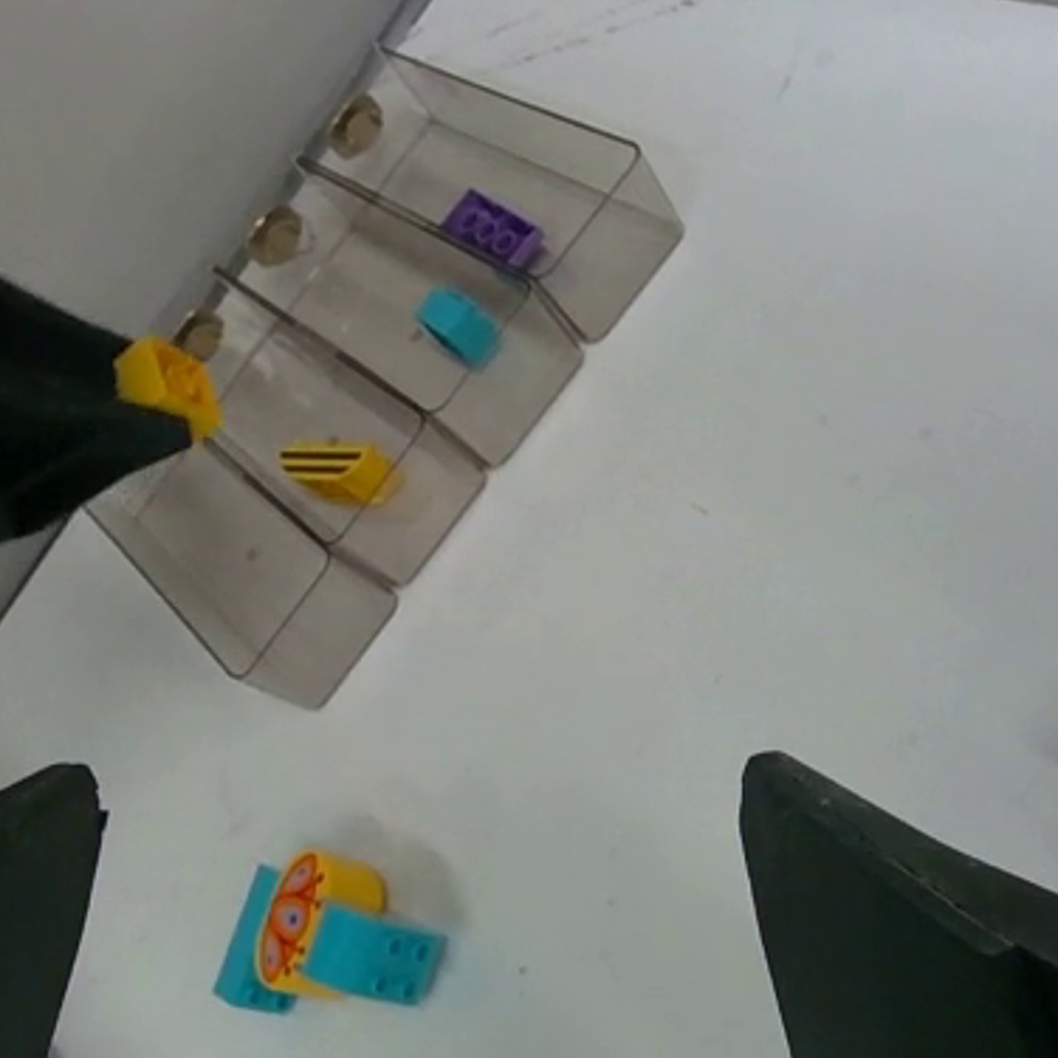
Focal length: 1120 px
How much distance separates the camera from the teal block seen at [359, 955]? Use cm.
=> 45.6 cm
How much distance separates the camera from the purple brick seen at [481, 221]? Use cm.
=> 59.9 cm
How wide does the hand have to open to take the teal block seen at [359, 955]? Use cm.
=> 3.2 cm
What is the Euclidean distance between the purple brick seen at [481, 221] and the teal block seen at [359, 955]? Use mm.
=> 385 mm
